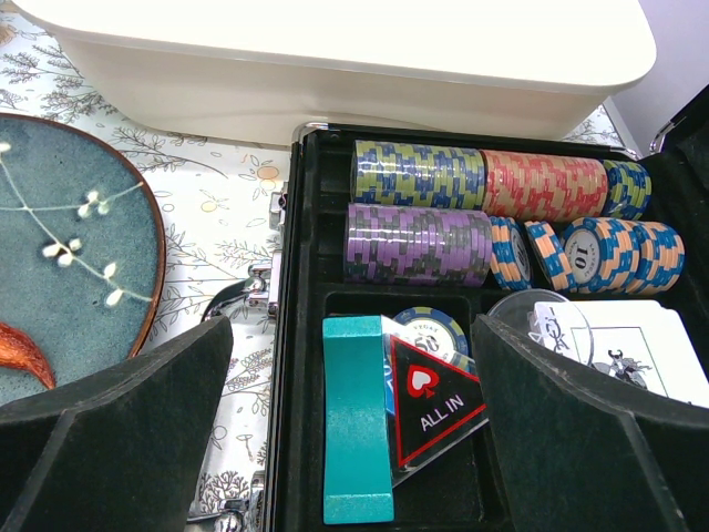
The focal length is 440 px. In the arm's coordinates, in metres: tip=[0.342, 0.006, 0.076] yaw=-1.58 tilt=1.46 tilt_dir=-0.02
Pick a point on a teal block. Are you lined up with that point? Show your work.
Teal block: at (358, 468)
Going straight down, the gripper lands at: (342, 362)
Gap right in the picture ≈ 0.007 m
Gap up in the picture ≈ -0.038 m
Picture right, in the arm's axes = (cos(yaw), sin(yaw)) = (cos(-1.58), sin(-1.58)) = (-0.009, -1.000)
Picture up, in the arm's axes = (-sin(yaw), cos(yaw)) = (1.000, -0.009)
Move = gap right × picture right + gap up × picture up = 0.007 × (-0.009, -1.000) + (-0.038) × (1.000, -0.009) = (-0.038, -0.007) m
Goal = tip + move = (0.342, 0.006) + (-0.038, -0.007) = (0.304, -0.001) m
Length of the move = √((-0.038)² + (-0.007)²) = 0.039 m
Lined up (within 0.02 m)? 0.039 ≥ 0.02, so no
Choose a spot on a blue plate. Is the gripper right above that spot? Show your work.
Blue plate: at (84, 304)
Going straight down, the gripper lands at: (342, 362)
Gap right in the picture ≈ -0.117 m
Gap up in the picture ≈ 0.029 m
Picture right, in the arm's axes = (cos(yaw), sin(yaw)) = (cos(-1.58), sin(-1.58)) = (-0.009, -1.000)
Picture up, in the arm's axes = (-sin(yaw), cos(yaw)) = (1.000, -0.009)
Move = gap right × picture right + gap up × picture up = -0.117 × (-0.009, -1.000) + 0.029 × (1.000, -0.009) = (0.030, 0.117) m
Goal = tip + move = (0.342, 0.006) + (0.030, 0.117) = (0.372, 0.123) m
Length of the move = √(0.030² + 0.117²) = 0.121 m
Lined up (within 0.02 m)? 0.121 ≥ 0.02, so no
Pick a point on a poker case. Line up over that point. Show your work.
Poker case: at (461, 492)
Going straight down, the gripper lands at: (342, 362)
Gap right in the picture ≈ 0.051 m
Gap up in the picture ≈ -0.044 m
Picture right, in the arm's axes = (cos(yaw), sin(yaw)) = (cos(-1.58), sin(-1.58)) = (-0.009, -1.000)
Picture up, in the arm's axes = (-sin(yaw), cos(yaw)) = (1.000, -0.009)
Move = gap right × picture right + gap up × picture up = 0.051 × (-0.009, -1.000) + (-0.044) × (1.000, -0.009) = (-0.044, -0.051) m
Goal = tip + move = (0.342, 0.006) + (-0.044, -0.051) = (0.298, -0.045) m
Length of the move = √((-0.044)² + (-0.051)²) = 0.067 m
Already lined up (within 0.02 m)? 0.067 ≥ 0.02, so no
